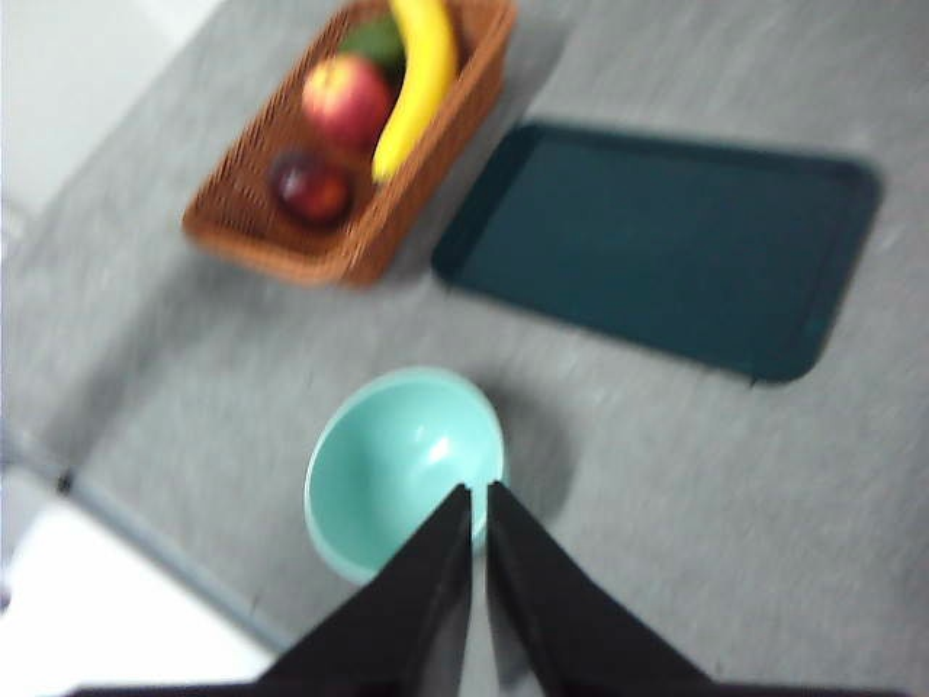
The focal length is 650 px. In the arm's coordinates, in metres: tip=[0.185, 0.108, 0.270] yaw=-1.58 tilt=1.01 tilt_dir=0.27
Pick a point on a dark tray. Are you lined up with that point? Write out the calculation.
Dark tray: at (661, 241)
Going straight down, the gripper lands at: (676, 674)
Offset right in the picture ≈ 0.033 m, after correcting for the viewing angle (in raw pixels, the point is left of the landing spot)
Offset up in the picture ≈ 0.249 m
Picture right, in the arm's axes = (cos(yaw), sin(yaw)) = (cos(-1.58), sin(-1.58)) = (-0.009, -1.000)
Picture up, in the arm's axes = (-sin(yaw), cos(yaw)) = (1.000, -0.009)
Move = offset right · picture right + offset up · picture up = 0.033 · (-0.009, -1.000) + 0.249 · (1.000, -0.009) = (0.249, -0.035) m
Goal = tip + move = (0.185, 0.108) + (0.249, -0.035) = (0.434, 0.073) m
Distance to move = √(0.249² + (-0.035)²) = 0.251 m
Lined up (within 0.02 m)? 0.251 ≥ 0.02, so no
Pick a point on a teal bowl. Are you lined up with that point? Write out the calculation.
Teal bowl: at (404, 465)
Going straight down, the gripper lands at: (676, 674)
Offset right in the picture ≈ -0.147 m
Offset up in the picture ≈ 0.122 m
Picture right, in the arm's axes = (cos(yaw), sin(yaw)) = (cos(-1.58), sin(-1.58)) = (-0.009, -1.000)
Picture up, in the arm's axes = (-sin(yaw), cos(yaw)) = (1.000, -0.009)
Move = offset right · picture right + offset up · picture up = -0.147 · (-0.009, -1.000) + 0.122 · (1.000, -0.009) = (0.123, 0.146) m
Goal = tip + move = (0.185, 0.108) + (0.123, 0.146) = (0.308, 0.254) m
Distance to move = √(0.123² + 0.146²) = 0.191 m
Lined up (within 0.02 m)? 0.191 ≥ 0.02, so no
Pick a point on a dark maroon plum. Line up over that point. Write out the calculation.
Dark maroon plum: at (314, 185)
Going straight down, the gripper lands at: (676, 674)
Offset right in the picture ≈ -0.210 m
Offset up in the picture ≈ 0.340 m
Picture right, in the arm's axes = (cos(yaw), sin(yaw)) = (cos(-1.58), sin(-1.58)) = (-0.009, -1.000)
Picture up, in the arm's axes = (-sin(yaw), cos(yaw)) = (1.000, -0.009)
Move = offset right · picture right + offset up · picture up = -0.210 · (-0.009, -1.000) + 0.340 · (1.000, -0.009) = (0.342, 0.207) m
Goal = tip + move = (0.185, 0.108) + (0.342, 0.207) = (0.527, 0.315) m
Distance to move = √(0.342² + 0.207²) = 0.400 m
Lined up already (within 0.02 m)? 0.400 ≥ 0.02, so no
